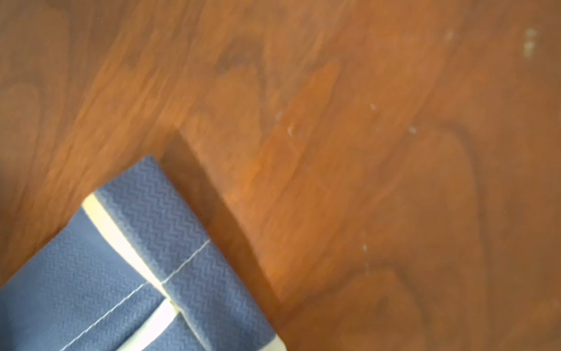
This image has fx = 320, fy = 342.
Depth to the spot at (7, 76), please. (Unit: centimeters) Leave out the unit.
10.0
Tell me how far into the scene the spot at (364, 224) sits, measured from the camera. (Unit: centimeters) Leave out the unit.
9.8
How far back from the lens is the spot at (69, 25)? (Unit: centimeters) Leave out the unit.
9.8
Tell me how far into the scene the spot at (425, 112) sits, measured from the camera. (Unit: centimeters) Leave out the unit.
9.7
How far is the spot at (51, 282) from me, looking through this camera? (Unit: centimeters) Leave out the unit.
9.9
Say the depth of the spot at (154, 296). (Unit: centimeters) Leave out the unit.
9.6
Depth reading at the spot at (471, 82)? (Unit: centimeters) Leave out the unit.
9.6
